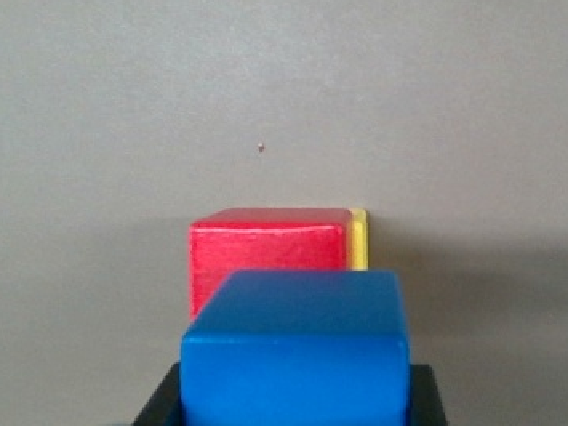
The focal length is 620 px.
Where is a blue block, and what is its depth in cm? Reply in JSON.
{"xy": [295, 402], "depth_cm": 13.8}
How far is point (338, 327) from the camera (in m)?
0.142
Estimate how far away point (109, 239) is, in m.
0.297
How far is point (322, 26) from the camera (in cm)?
28.7
